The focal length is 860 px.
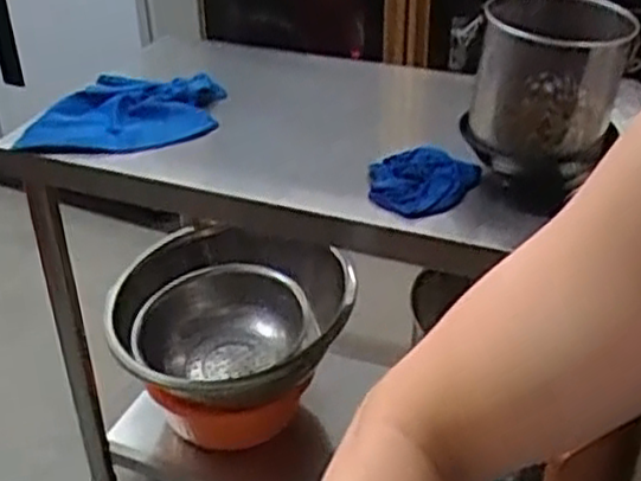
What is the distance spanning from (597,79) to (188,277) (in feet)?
2.945

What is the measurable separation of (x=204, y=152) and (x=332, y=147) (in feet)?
1.227

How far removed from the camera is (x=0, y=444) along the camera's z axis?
1739 millimetres

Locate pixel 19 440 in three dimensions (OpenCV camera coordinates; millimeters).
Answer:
(-615, 408, 1745)

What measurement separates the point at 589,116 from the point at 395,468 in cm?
78.8

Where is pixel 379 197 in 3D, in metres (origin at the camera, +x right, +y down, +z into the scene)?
(0.075, -0.055, 1.098)

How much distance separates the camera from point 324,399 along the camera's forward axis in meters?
1.651

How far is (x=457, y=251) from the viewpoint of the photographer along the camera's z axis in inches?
45.33

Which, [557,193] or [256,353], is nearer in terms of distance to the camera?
[557,193]

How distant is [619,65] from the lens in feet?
3.406

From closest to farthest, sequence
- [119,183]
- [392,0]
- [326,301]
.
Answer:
[119,183] < [326,301] < [392,0]

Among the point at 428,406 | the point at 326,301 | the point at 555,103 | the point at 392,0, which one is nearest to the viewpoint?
the point at 428,406

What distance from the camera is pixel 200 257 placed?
1.688 metres

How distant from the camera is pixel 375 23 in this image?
85.49 inches

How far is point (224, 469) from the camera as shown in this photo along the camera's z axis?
5.170 feet

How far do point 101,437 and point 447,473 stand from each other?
139.3 centimetres

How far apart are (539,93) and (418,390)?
73.6cm

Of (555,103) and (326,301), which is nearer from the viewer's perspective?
(555,103)

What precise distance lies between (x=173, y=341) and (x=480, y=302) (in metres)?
1.268

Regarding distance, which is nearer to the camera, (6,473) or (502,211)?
(502,211)

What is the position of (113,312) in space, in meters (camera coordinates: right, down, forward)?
(-0.392, 0.136, 1.621)

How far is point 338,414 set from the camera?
1682mm

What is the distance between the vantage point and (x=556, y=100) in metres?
1.056
